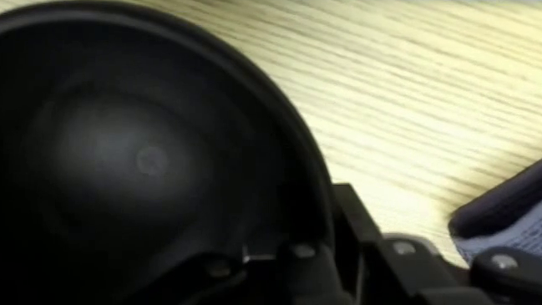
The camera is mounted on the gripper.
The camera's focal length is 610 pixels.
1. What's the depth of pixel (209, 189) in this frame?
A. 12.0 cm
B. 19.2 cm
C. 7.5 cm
B. 19.2 cm
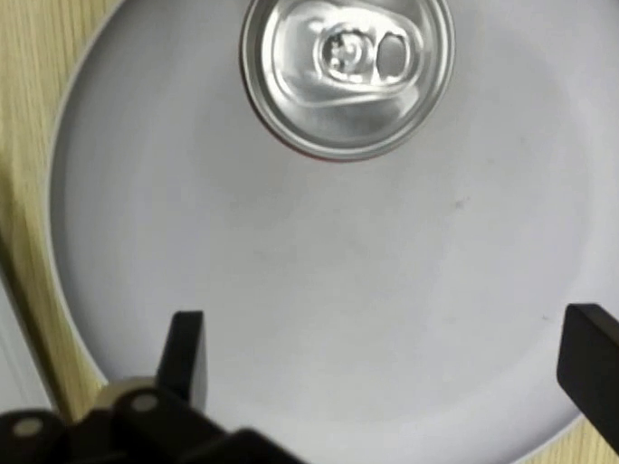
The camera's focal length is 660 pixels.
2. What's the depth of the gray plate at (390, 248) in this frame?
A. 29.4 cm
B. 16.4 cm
A. 29.4 cm
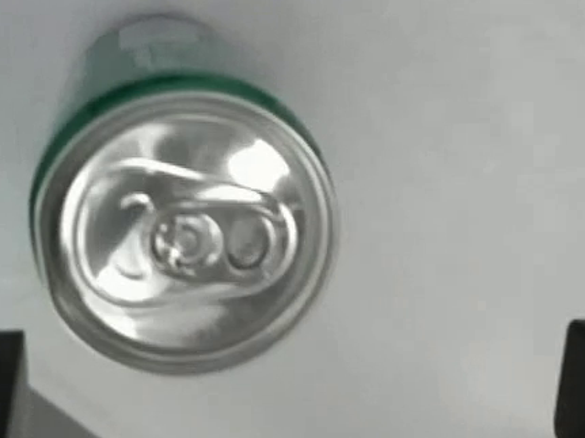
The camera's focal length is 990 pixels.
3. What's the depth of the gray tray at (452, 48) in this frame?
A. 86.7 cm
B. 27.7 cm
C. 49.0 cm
B. 27.7 cm
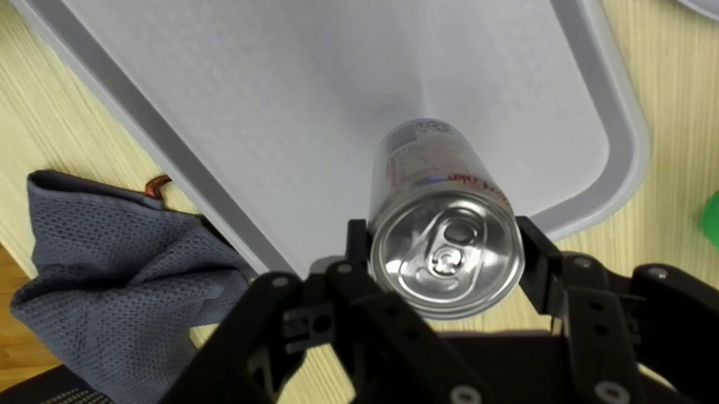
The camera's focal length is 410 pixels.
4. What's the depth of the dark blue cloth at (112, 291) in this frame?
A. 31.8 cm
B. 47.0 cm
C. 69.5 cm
A. 31.8 cm
